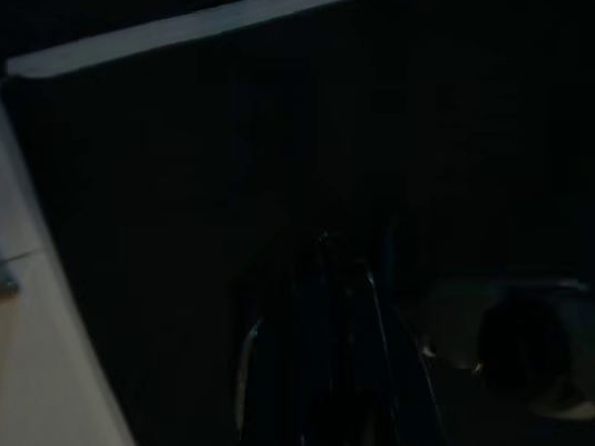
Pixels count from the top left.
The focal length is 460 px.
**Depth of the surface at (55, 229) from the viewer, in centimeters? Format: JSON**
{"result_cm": 60.6}

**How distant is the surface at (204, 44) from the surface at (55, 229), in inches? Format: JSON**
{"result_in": 12.6}

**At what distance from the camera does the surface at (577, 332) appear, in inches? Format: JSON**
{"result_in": 11.6}

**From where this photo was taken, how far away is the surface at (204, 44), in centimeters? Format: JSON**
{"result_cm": 61.4}

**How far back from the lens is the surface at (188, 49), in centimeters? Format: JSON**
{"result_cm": 61.1}

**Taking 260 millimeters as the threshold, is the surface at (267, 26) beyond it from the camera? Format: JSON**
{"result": true}

